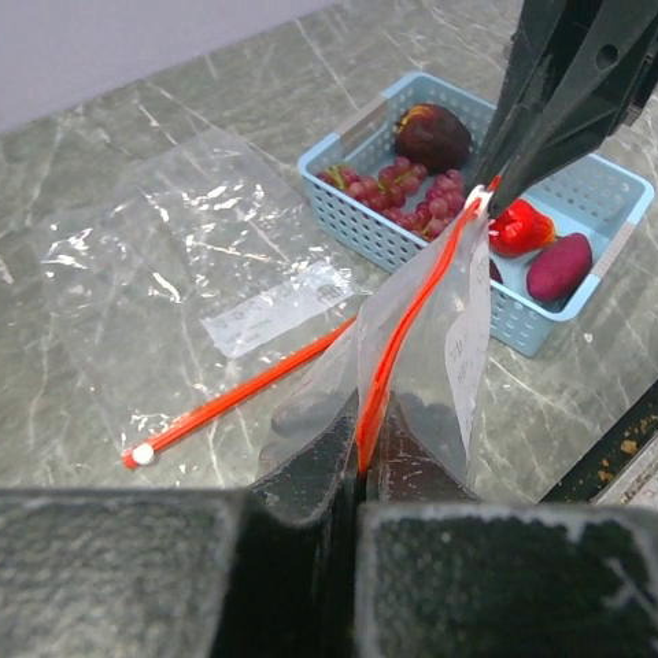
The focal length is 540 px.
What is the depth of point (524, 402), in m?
0.49
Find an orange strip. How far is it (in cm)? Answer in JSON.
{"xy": [215, 407], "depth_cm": 46.1}
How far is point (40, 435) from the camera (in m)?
0.44
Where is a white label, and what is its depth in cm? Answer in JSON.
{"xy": [265, 315], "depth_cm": 51.7}
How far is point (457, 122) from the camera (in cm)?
58.2
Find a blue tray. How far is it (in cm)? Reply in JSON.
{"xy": [594, 198], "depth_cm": 57.0}
